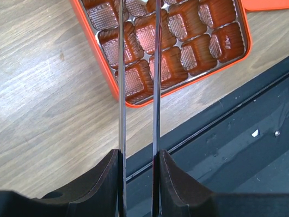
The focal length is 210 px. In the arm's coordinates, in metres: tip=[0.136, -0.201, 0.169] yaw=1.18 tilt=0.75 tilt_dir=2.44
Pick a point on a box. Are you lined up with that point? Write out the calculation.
Box: at (233, 61)
Going straight down, the gripper lands at: (113, 123)
Gap right in the image: about 0.148 m
Gap up in the image: about 0.081 m
Image right, in the arm's axes = (cos(yaw), sin(yaw)) = (cos(1.18), sin(1.18)) = (0.381, 0.925)
Image up, in the arm's axes = (-sin(yaw), cos(yaw)) = (-0.925, 0.381)
Move = gap right * image right + gap up * image up = 0.148 * (0.381, 0.925) + 0.081 * (-0.925, 0.381) = (-0.019, 0.168) m
Goal = tip + move = (0.136, -0.201) + (-0.019, 0.168) = (0.117, -0.033) m
Length of the move = sqrt((-0.019)^2 + 0.168^2) = 0.169 m
Lined up (within 0.02 m)? 0.169 >= 0.02, so no
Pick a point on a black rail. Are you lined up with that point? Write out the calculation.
Black rail: at (234, 136)
Going straight down, the gripper lands at: (113, 123)
Gap right in the image: about 0.201 m
Gap up in the image: about -0.032 m
Image right, in the arm's axes = (cos(yaw), sin(yaw)) = (cos(1.18), sin(1.18)) = (0.381, 0.925)
Image up, in the arm's axes = (-sin(yaw), cos(yaw)) = (-0.925, 0.381)
Move = gap right * image right + gap up * image up = 0.201 * (0.381, 0.925) + (-0.032) * (-0.925, 0.381) = (0.106, 0.174) m
Goal = tip + move = (0.136, -0.201) + (0.106, 0.174) = (0.242, -0.027) m
Length of the move = sqrt(0.106^2 + 0.174^2) = 0.204 m
Lined up (within 0.02 m)? 0.204 >= 0.02, so no
